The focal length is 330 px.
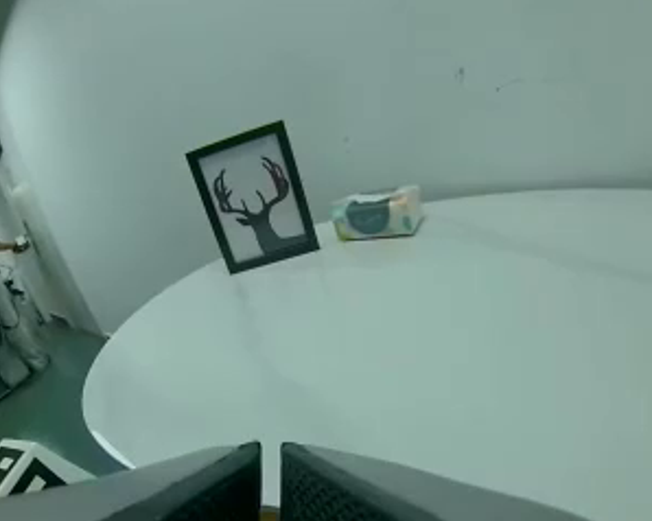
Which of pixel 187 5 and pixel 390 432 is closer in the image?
pixel 390 432

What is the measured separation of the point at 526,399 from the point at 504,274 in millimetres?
165

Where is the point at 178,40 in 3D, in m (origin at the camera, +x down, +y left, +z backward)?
(-0.604, 0.375, -0.756)

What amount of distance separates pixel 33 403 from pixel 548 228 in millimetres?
3032

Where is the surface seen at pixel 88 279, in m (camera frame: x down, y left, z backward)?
(0.101, 1.566, -1.854)

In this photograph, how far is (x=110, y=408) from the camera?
0.26 meters

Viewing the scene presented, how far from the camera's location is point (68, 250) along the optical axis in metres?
1.84

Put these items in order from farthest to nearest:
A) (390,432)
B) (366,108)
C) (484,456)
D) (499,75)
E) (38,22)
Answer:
(38,22)
(366,108)
(499,75)
(390,432)
(484,456)

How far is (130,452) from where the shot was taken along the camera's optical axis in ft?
0.67

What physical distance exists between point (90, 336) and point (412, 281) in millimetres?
3271

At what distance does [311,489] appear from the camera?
85 mm

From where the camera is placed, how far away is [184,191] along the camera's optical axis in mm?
1001

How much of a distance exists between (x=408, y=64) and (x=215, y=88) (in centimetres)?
48.3

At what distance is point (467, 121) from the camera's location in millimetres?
555

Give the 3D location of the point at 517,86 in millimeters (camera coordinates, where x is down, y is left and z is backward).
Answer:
(-286, -319, -492)

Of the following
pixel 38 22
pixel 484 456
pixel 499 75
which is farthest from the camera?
pixel 38 22

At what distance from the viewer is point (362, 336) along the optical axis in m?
0.29

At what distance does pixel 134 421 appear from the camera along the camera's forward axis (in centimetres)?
23.9

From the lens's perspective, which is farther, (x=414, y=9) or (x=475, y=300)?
(x=414, y=9)

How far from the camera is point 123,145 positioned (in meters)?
1.07

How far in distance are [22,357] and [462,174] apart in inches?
135.02

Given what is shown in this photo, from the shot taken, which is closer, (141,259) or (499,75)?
(499,75)

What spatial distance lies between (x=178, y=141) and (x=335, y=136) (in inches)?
20.73
